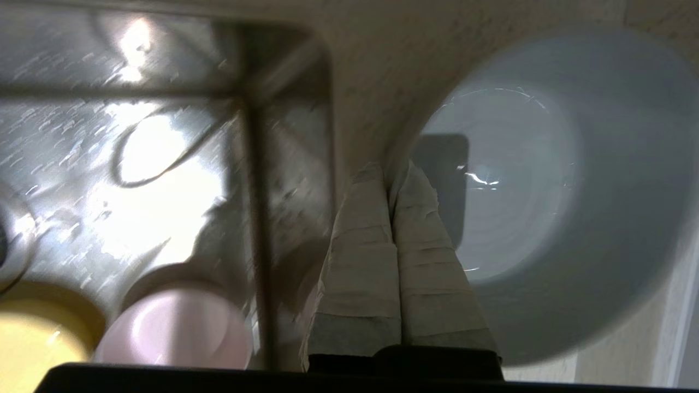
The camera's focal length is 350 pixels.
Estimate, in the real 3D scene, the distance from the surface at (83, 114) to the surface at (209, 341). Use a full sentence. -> Between the surface at (83, 114) and the surface at (209, 341), the distance is 9.2 inches.
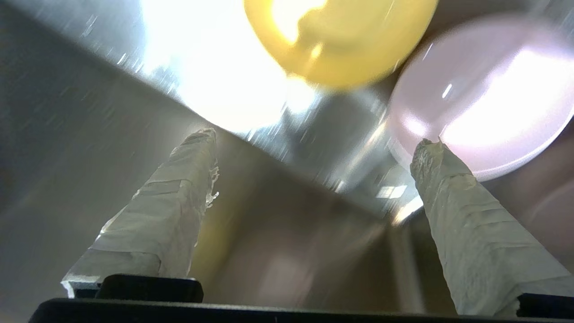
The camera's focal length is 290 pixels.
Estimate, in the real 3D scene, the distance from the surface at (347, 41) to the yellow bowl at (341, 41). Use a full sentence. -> Between the surface at (347, 41) and the yellow bowl at (341, 41), the distance is 0.2 inches.
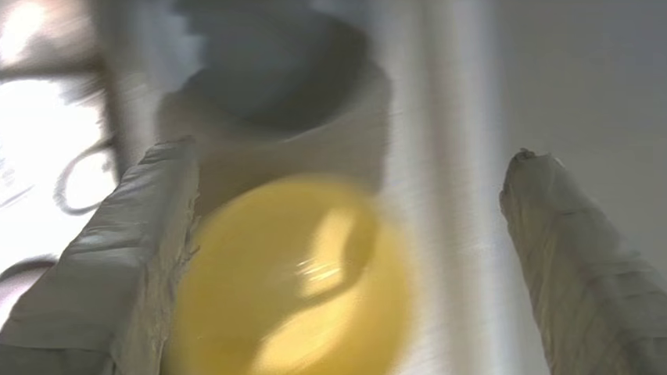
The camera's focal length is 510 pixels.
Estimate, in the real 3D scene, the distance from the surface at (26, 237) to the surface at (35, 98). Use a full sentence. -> Between the surface at (26, 237) and the surface at (35, 98), the distance is 4.9 inches.
